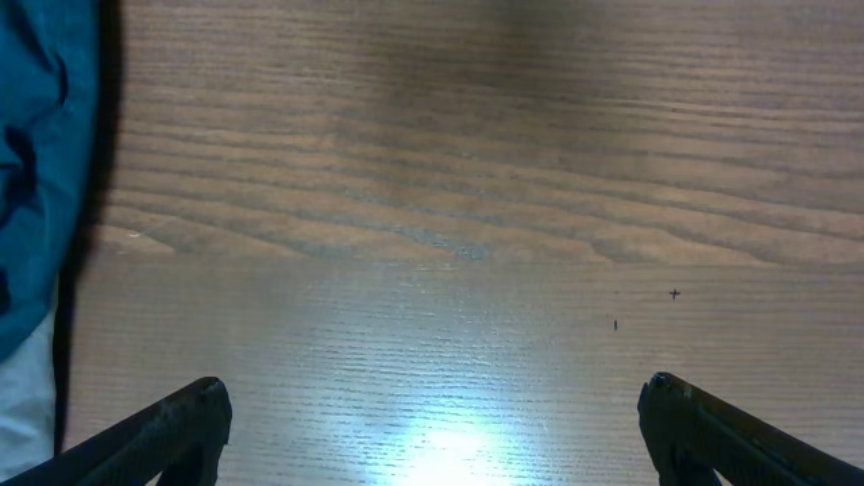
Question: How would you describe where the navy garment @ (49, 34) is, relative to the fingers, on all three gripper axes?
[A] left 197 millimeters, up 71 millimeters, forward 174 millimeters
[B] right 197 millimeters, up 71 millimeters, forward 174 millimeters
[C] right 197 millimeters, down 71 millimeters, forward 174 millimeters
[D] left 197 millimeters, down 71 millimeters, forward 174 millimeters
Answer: [A] left 197 millimeters, up 71 millimeters, forward 174 millimeters

